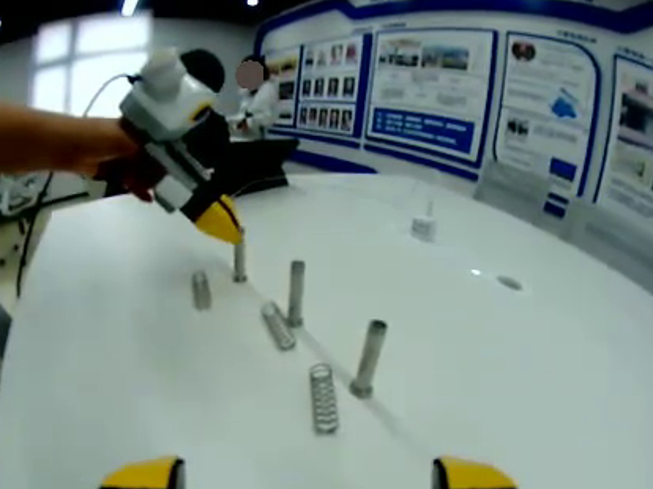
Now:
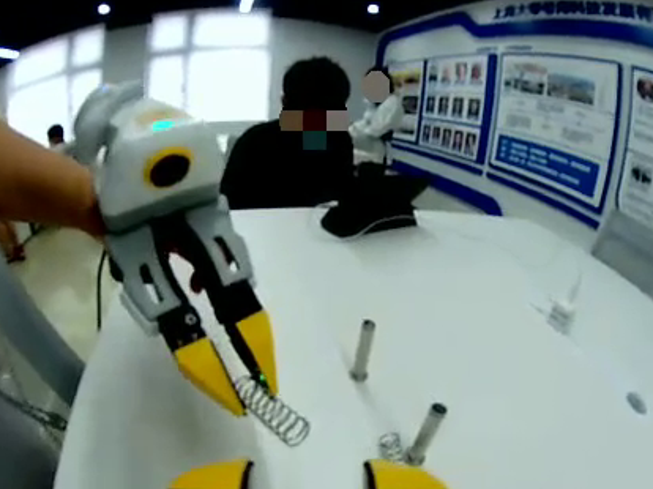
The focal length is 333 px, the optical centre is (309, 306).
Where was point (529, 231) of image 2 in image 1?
[398, 180]
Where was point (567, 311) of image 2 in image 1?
[426, 222]
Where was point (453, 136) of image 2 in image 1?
[329, 115]
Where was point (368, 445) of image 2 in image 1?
[253, 318]
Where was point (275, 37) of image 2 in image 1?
[154, 37]
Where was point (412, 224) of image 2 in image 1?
[284, 184]
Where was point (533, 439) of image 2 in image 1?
[403, 305]
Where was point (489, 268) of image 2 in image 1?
[356, 207]
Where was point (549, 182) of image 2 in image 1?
[426, 145]
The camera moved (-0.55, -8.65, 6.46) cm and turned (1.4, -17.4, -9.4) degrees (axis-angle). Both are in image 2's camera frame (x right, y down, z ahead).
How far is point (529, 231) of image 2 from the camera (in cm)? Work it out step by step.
In image 1: (398, 180)
Lens distortion: too large to triangulate
Estimated depth ≈ 82.0 cm
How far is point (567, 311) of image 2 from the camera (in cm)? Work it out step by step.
In image 1: (426, 222)
Lens distortion: too large to triangulate
Estimated depth ≈ 35.2 cm
